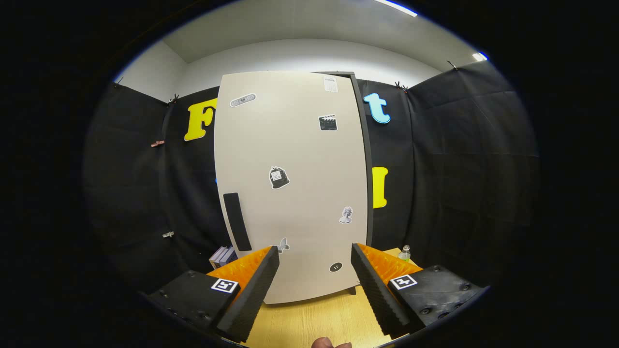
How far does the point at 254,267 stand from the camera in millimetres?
95

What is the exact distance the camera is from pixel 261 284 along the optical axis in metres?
0.081

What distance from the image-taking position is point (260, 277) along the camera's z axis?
8.4 centimetres

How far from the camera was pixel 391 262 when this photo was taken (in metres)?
0.093

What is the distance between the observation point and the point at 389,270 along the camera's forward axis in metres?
0.081

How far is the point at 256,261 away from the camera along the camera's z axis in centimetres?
10.4

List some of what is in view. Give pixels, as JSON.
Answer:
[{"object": "desk", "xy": [319, 319]}, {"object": "cabinet", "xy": [290, 183]}]

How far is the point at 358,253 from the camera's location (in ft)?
0.389

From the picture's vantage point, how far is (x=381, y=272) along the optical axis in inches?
3.21
